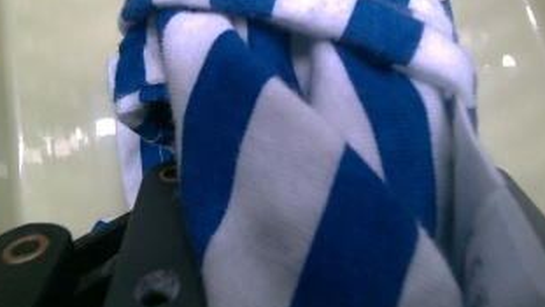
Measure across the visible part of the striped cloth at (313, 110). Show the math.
Actual size ≈ 7.0 cm
Edges: (118, 112), (472, 109)
Size in the image = √((472 − 118)² + (112 − 109)²) = 354 px
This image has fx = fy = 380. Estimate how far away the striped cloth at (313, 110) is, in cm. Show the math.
Distance = focal length × actual size ÷ size in the image = 380 × 7.0 ÷ 354 = 7.5 cm
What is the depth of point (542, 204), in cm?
12.9
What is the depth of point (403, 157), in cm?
6.3
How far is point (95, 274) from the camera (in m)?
0.07
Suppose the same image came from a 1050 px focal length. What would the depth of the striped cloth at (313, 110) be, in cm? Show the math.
Distance = focal length × actual size ÷ size in the image = 1050 × 7.0 ÷ 354 = 20.8 cm
